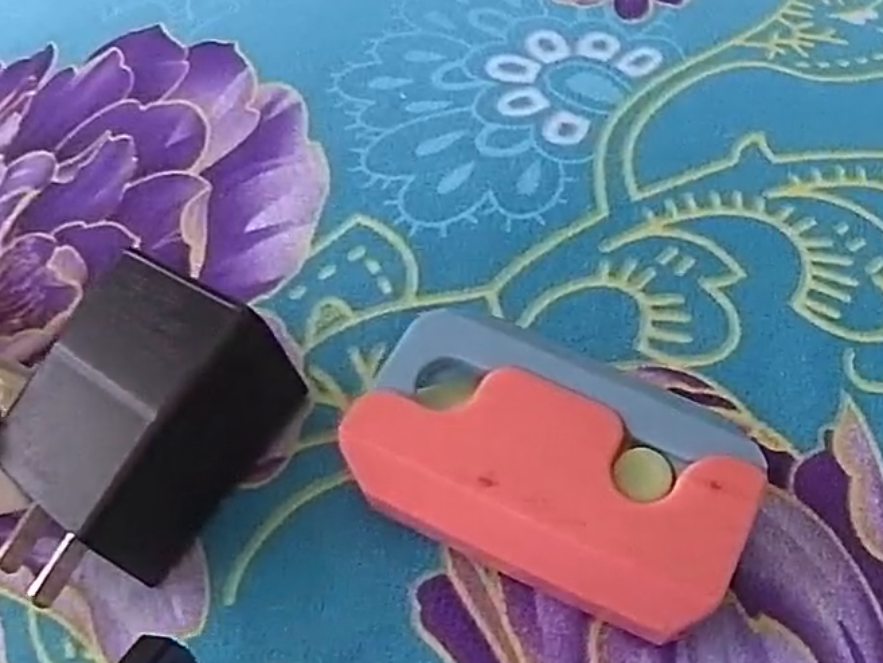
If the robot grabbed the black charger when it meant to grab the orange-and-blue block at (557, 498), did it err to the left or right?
left
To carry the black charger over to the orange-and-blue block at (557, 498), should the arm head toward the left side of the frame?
no
